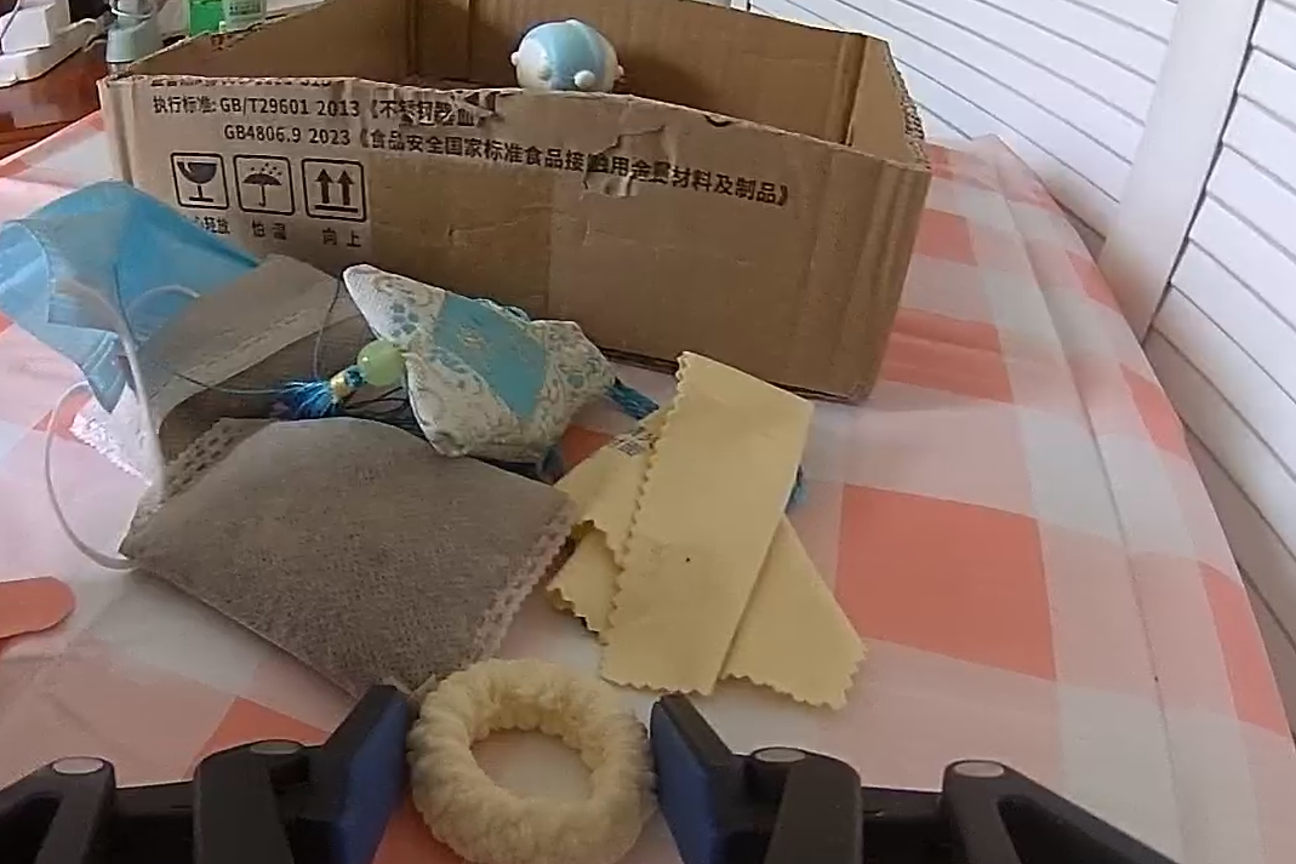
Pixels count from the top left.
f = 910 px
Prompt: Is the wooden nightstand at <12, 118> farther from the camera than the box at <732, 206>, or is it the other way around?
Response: Comparing how far the wooden nightstand at <12, 118> and the box at <732, 206> are from the camera, the farther is the wooden nightstand.

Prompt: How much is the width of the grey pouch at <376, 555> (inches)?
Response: The physical width of the grey pouch at <376, 555> comes out to 2.1 inches.

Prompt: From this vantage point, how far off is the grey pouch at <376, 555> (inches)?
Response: From the viewpoint of this photo, the grey pouch at <376, 555> is 7.1 inches away.

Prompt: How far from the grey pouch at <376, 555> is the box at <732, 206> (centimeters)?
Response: The direct distance between the box at <732, 206> and the grey pouch at <376, 555> works out to 13.0 centimeters.

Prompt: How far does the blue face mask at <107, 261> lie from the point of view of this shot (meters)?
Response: The z-distance from the camera to the blue face mask at <107, 261> is 0.203 meters.

